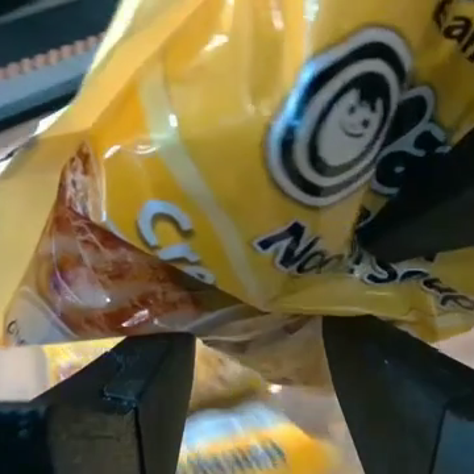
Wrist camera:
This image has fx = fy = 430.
end effector tip to the yellow Maruchan packet located at (182,204) distance: 49 mm.
